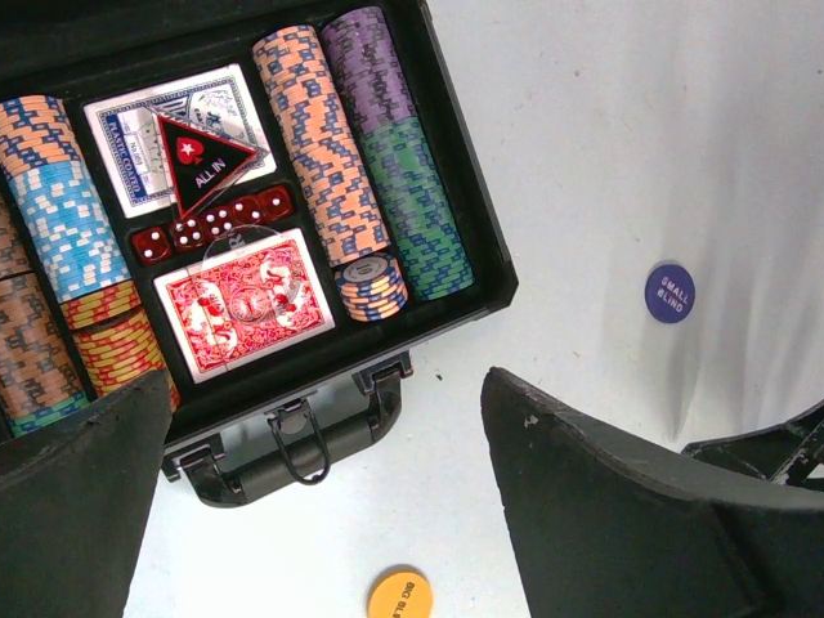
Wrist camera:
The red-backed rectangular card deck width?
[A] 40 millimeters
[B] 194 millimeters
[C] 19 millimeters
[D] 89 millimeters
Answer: D
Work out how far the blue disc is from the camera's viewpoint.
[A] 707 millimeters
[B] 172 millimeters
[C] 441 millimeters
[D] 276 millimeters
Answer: C
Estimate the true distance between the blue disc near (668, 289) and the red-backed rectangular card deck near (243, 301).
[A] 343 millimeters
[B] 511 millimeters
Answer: A
